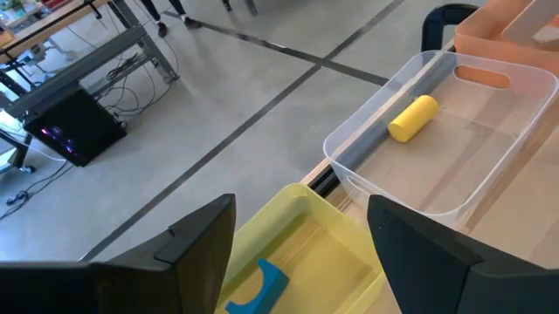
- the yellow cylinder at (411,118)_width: 3.1 cm
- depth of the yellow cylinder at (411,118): 34.8 cm
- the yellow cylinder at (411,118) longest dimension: 6.9 cm
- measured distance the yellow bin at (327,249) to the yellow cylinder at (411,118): 19.0 cm
